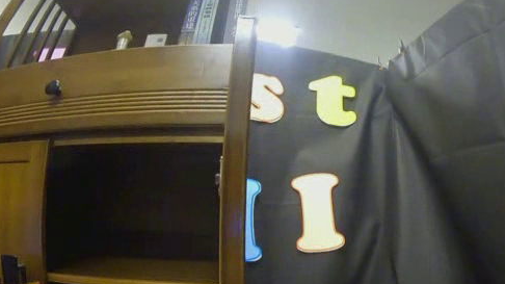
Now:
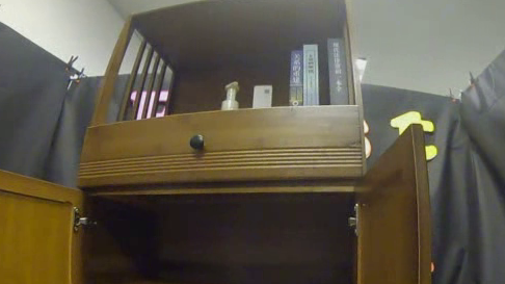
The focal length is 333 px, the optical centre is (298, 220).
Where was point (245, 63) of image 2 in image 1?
[148, 16]
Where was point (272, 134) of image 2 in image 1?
[135, 77]
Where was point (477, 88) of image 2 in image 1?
[406, 56]
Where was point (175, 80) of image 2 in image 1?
[75, 36]
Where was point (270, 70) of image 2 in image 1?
[170, 19]
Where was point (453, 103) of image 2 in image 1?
[380, 71]
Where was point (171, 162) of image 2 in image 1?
[28, 112]
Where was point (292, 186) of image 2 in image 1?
[147, 136]
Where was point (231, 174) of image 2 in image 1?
[82, 123]
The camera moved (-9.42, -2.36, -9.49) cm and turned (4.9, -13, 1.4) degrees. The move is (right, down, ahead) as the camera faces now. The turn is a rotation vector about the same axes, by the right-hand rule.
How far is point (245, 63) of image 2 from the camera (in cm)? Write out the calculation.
Match in image 1: (148, 16)
Lens distortion: too large to triangulate
Estimated depth ≈ 92.1 cm
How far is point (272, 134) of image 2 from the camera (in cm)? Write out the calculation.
Match in image 1: (135, 77)
Lens distortion: too large to triangulate
Estimated depth ≈ 52.8 cm
